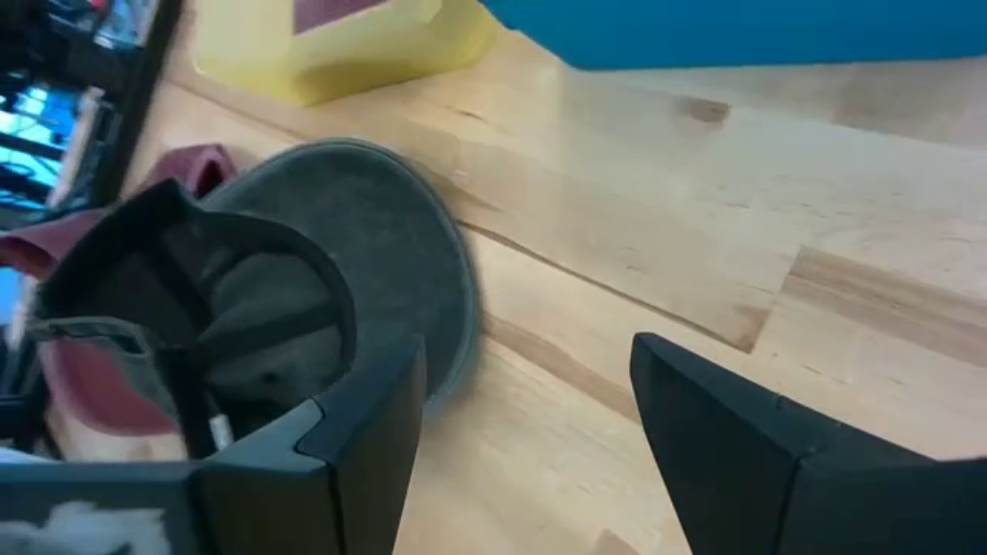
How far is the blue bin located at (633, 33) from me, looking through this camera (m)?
It's 0.189 m away.
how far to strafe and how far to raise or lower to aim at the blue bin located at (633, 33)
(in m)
About 0.043 m to the right and 0.077 m up.
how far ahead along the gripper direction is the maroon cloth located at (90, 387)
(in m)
0.195 m.
